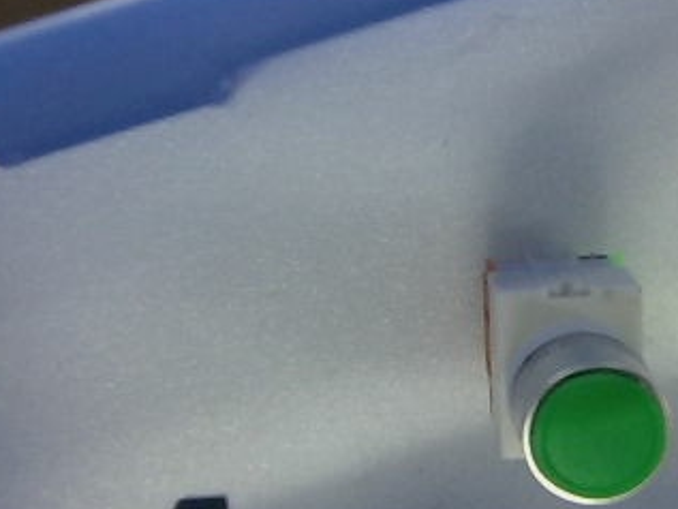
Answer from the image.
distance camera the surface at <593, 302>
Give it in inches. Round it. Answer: approx. 9 in
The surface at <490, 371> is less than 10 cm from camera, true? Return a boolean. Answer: false
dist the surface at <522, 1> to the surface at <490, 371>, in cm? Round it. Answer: approx. 9 cm
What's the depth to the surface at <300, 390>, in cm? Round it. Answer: approx. 28 cm
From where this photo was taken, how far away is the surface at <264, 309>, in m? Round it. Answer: approx. 0.27 m
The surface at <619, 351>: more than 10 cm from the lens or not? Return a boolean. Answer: true
